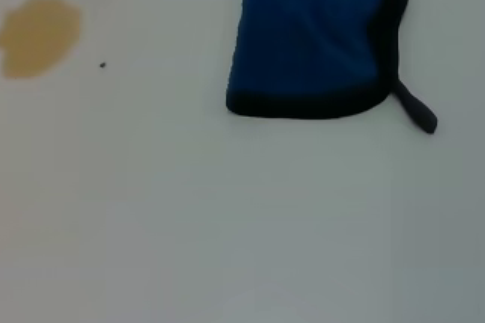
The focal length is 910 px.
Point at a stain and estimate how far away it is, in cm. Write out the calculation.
Location: (39, 35)
Edge pixels: (3, 57), (78, 11)
Size in pixels = √((78 − 3)² + (57 − 11)²) = 88 px
Actual size ≈ 5.7 cm
Distance = focal length × actual size / size in pixels = 910 × 5.7 / 88 = 58.9 cm
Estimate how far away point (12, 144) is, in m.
0.555
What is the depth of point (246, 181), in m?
0.540
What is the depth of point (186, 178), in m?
0.542
